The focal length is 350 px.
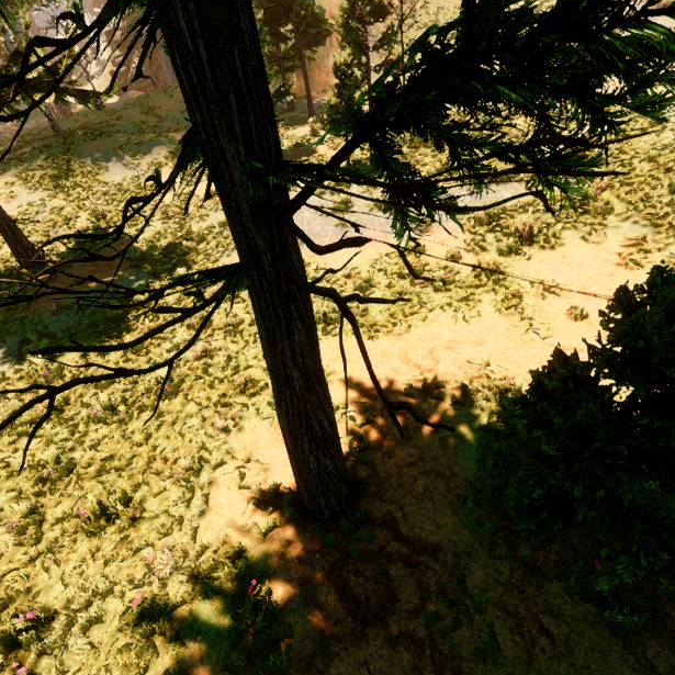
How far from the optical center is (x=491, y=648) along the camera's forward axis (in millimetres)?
3732

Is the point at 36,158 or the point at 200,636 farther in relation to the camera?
the point at 36,158

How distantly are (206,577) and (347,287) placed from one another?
24.2 ft

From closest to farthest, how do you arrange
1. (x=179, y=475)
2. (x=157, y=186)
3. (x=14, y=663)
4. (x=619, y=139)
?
(x=619, y=139)
(x=157, y=186)
(x=14, y=663)
(x=179, y=475)

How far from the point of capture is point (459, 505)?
4987 mm

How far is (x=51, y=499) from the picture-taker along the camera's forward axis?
538 cm

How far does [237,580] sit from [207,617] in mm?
459

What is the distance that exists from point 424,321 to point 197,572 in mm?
6421

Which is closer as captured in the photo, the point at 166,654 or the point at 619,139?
the point at 619,139

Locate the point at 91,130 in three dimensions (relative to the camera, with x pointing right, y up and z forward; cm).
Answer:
(-1378, 1161, 1964)

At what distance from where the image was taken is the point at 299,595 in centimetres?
422

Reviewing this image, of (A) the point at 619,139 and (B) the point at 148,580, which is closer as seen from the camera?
(A) the point at 619,139

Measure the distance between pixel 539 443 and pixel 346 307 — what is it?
5487mm

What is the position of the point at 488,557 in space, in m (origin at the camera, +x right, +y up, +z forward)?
(1.92, -2.78, 4.45)

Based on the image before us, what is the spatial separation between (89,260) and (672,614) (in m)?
6.52

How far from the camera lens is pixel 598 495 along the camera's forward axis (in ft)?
14.8

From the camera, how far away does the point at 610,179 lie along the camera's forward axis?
1011 cm

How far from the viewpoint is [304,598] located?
13.8 ft

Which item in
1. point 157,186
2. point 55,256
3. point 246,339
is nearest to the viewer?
point 157,186

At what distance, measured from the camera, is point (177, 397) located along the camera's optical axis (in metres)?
7.18

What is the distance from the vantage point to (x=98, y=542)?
4780 millimetres

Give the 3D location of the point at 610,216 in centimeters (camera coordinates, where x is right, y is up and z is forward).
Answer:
(718, 316, 933)

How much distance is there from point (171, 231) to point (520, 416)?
42.4ft
